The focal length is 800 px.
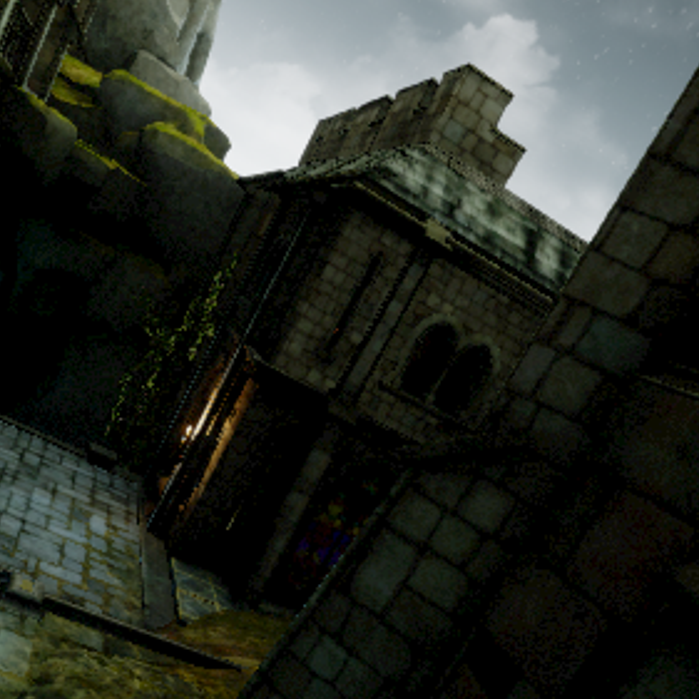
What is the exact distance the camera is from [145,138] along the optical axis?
3013 cm

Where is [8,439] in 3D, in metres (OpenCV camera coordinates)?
(-9.58, 2.52, 21.42)

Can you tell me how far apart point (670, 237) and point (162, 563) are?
15.6 metres

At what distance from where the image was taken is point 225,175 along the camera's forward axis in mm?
29995

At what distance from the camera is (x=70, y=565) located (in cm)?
1601

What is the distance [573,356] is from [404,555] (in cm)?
192

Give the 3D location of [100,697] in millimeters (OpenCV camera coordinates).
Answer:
(-2831, 3960, 8293)

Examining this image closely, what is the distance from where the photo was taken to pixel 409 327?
1891 centimetres

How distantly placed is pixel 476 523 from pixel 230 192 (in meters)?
25.5

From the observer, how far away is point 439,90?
20912 millimetres

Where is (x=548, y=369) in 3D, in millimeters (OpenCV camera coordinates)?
(1419, 195, 6031)

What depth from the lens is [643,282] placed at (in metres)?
5.91

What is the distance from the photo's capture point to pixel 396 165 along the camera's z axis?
18.9 meters

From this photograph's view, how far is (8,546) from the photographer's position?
1539cm

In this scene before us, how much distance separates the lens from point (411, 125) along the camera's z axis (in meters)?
21.7

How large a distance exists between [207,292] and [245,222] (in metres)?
2.58

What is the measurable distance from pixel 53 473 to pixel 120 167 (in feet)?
42.2
